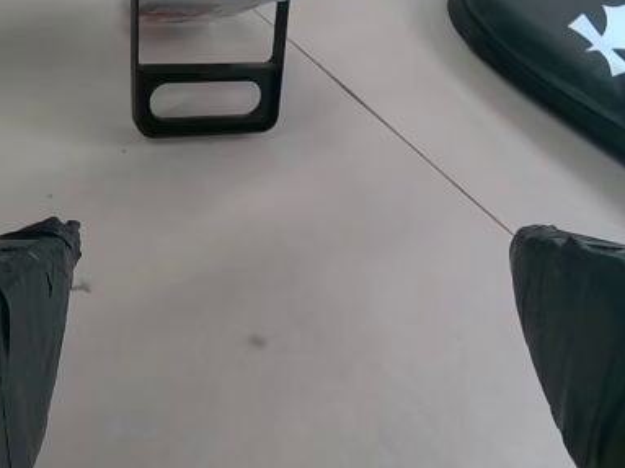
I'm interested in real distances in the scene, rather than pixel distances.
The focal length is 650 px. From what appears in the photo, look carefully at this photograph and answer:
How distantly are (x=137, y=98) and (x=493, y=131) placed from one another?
217 mm

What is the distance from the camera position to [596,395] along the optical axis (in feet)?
0.27

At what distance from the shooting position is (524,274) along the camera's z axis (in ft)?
0.34

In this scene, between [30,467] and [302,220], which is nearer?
[30,467]

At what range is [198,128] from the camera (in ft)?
1.05

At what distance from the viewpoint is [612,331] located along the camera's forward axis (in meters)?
0.08

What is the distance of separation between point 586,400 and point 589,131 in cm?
37.6

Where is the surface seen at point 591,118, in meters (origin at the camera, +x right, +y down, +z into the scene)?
(0.173, -0.073, 0.421)

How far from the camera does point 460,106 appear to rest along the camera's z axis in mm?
409

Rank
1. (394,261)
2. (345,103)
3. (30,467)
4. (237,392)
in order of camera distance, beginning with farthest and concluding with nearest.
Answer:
1. (345,103)
2. (394,261)
3. (237,392)
4. (30,467)

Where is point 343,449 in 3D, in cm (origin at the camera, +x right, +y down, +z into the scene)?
(1.0, 7.7, 23.8)

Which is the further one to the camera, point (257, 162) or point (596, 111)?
point (596, 111)

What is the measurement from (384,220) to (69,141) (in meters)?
0.16

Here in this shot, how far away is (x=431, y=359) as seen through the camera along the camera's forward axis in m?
0.27

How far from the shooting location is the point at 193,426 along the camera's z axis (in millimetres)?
226

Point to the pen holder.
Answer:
(211, 25)

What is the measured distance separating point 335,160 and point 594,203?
15.0cm

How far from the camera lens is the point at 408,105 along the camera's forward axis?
396 mm
